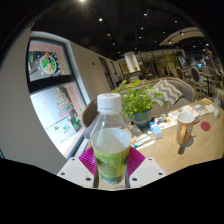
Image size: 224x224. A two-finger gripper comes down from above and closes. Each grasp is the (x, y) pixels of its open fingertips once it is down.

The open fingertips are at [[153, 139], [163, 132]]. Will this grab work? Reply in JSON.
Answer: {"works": true}

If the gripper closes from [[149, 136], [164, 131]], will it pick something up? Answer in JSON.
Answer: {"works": true}

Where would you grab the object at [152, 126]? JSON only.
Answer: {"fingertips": [[150, 134], [162, 132]]}

